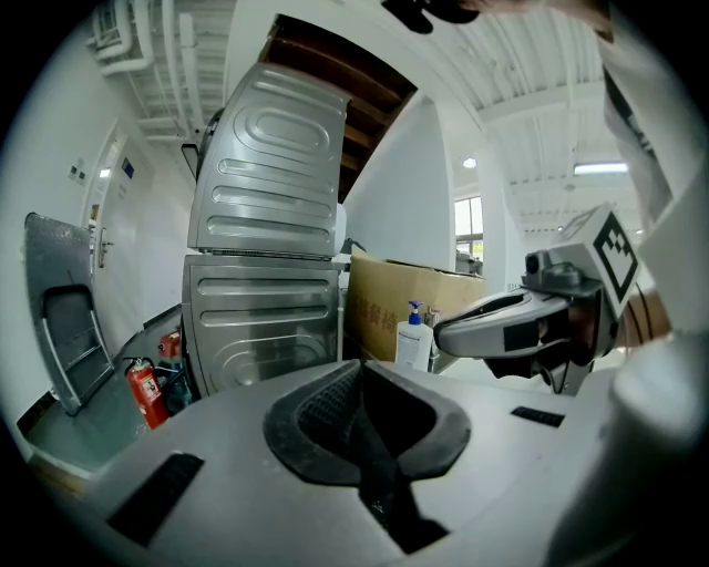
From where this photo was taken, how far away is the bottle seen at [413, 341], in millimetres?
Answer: It's about 354 mm away.
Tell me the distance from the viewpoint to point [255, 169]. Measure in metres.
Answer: 0.41 m, roughly.
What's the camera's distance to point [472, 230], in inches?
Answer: Point [472, 230] sits about 233 in away.
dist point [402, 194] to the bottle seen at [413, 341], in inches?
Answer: My estimate is 52 in.
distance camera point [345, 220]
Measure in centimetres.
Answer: Roughly 66 cm from the viewpoint.
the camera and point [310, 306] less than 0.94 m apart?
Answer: yep
